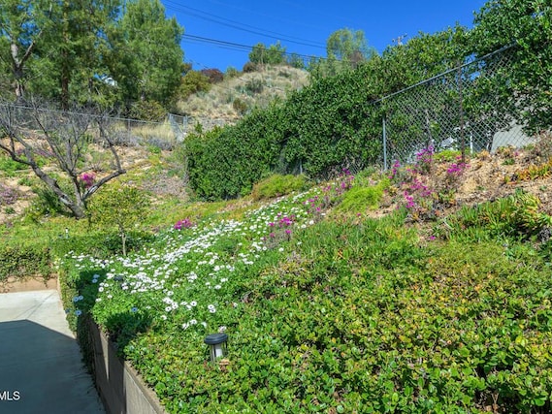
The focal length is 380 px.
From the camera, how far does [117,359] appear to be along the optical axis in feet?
10.2

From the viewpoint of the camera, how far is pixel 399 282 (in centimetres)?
280

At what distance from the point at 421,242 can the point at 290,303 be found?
4.85 ft

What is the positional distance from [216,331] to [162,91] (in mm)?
23512

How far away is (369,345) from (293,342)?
0.69m

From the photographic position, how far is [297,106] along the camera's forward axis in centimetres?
875

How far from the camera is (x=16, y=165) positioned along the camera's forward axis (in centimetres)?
1506

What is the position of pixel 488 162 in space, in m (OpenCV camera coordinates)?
(2.65, -0.56, 4.64)

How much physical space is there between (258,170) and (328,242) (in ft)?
21.8

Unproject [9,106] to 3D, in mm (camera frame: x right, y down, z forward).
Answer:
(-9467, -3585, 13817)

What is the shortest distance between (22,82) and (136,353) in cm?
2012

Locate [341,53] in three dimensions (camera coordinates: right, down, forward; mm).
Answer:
(6181, -14323, 35242)

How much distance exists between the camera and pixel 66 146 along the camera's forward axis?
39.8ft

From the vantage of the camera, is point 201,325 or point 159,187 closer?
point 201,325

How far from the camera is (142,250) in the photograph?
24.0 feet

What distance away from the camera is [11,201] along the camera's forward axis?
12.9 meters

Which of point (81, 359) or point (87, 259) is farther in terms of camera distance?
point (87, 259)

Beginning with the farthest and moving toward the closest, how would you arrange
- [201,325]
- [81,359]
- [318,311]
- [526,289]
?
[81,359] > [201,325] > [318,311] > [526,289]

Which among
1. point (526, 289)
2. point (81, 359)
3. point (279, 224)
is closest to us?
point (526, 289)

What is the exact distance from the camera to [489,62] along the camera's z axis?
516 cm

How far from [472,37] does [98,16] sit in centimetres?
1999

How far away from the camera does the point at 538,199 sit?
133 inches

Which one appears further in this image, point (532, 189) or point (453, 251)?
point (532, 189)
